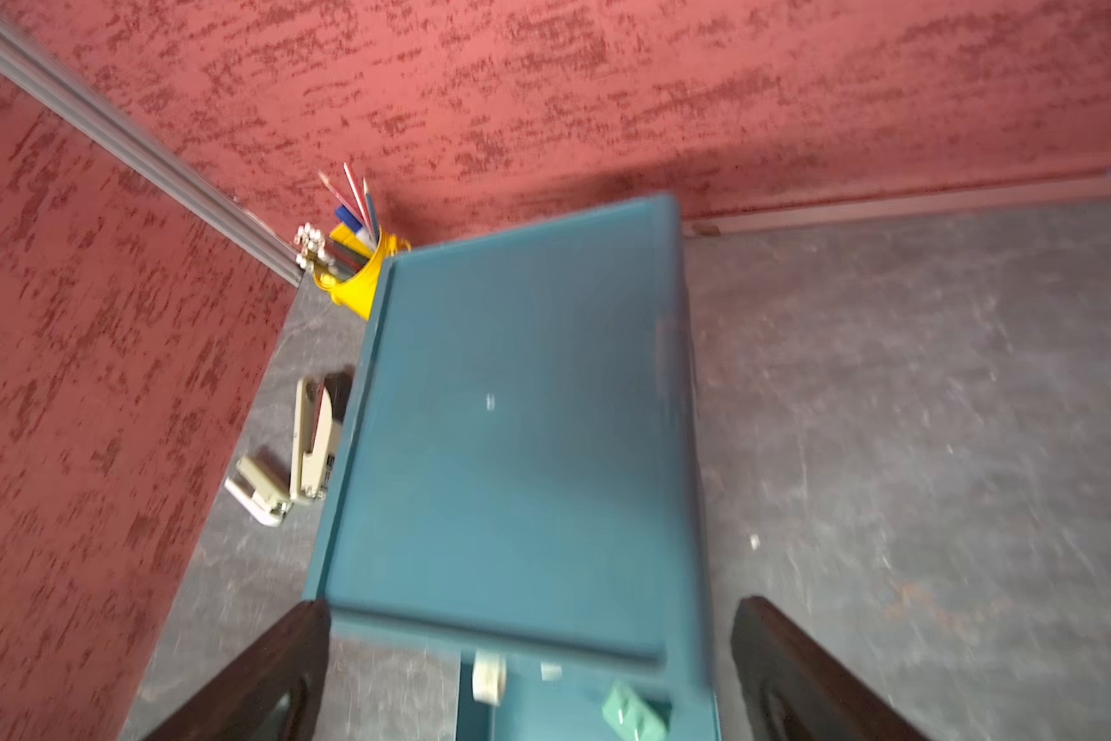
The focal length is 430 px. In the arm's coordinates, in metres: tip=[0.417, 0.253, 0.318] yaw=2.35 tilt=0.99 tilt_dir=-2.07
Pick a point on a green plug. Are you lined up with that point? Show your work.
Green plug: at (632, 718)
Spot straight below the gripper: (611, 622)
Error right in the picture ≈ -0.030 m (as if seen from straight overhead; perspective puts the point's pixel right of the landing spot)
Error up in the picture ≈ -0.055 m
Picture right, in the arm's axes = (cos(yaw), sin(yaw)) = (cos(2.35), sin(2.35)) = (-0.703, 0.711)
Picture up, in the arm's axes = (-sin(yaw), cos(yaw)) = (-0.711, -0.703)
Move = error right × picture right + error up × picture up = -0.030 × (-0.703, 0.711) + (-0.055) × (-0.711, -0.703) = (0.060, 0.017) m
Target = tip + move = (0.417, 0.253) + (0.060, 0.017) = (0.477, 0.270) m
Distance to move = √(0.060² + 0.017²) = 0.062 m
Lined up (within 0.02 m)? 0.062 ≥ 0.02, so no
